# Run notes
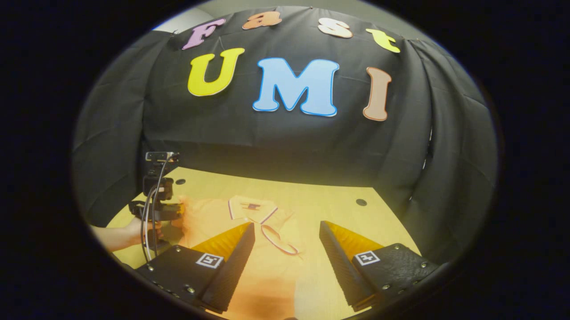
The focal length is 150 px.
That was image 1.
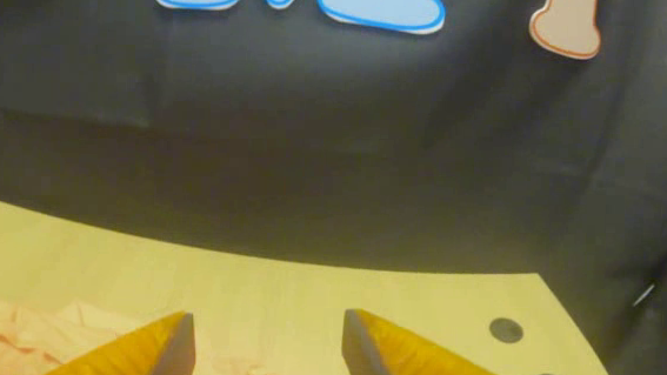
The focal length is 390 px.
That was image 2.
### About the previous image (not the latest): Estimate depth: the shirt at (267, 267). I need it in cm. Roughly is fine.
about 24 centimeters

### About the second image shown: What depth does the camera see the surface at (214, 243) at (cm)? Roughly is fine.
about 48 centimeters

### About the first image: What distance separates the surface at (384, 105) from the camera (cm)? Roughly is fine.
about 49 centimeters

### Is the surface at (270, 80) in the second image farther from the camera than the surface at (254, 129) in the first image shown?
no

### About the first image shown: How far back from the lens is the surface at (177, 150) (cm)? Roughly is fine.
about 62 centimeters

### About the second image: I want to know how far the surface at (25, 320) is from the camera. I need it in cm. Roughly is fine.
about 27 centimeters

